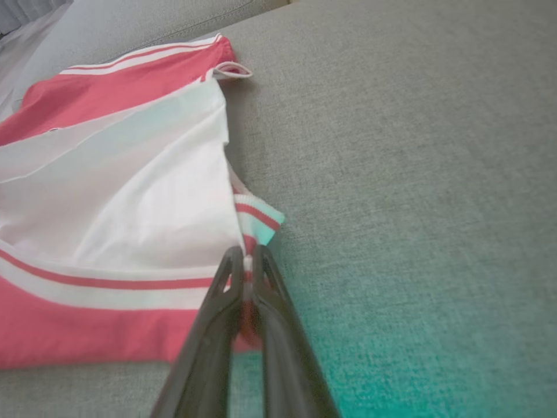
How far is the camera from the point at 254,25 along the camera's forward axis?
0.28 m

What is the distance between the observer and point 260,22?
281mm

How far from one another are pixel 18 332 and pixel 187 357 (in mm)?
109

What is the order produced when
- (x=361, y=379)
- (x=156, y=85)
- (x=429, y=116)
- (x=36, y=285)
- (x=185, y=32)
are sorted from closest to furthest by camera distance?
(x=361, y=379)
(x=36, y=285)
(x=429, y=116)
(x=156, y=85)
(x=185, y=32)

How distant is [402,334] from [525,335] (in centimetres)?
3.8

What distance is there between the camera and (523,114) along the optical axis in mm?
148

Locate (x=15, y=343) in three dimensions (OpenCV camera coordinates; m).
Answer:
(-0.115, 0.059, 0.106)

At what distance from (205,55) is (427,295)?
0.22 m

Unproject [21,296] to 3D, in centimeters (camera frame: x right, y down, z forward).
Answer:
(-12.2, 4.1, 11.7)

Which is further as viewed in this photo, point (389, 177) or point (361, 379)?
point (389, 177)

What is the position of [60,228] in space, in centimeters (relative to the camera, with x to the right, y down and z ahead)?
(-11.8, 1.0, 14.0)

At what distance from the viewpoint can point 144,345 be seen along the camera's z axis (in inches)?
4.18

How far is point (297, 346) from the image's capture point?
0.205ft

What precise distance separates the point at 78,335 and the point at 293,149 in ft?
0.45

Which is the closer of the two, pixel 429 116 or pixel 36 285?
pixel 36 285

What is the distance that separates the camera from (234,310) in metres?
0.08

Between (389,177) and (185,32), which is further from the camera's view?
(185,32)

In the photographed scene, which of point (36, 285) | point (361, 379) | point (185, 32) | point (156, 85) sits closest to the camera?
point (361, 379)

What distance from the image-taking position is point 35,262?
0.12 metres

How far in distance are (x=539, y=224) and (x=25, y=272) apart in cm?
22.4

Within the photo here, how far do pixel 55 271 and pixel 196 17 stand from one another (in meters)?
0.48

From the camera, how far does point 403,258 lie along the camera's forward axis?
0.386 feet

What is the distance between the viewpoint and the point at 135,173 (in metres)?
0.15
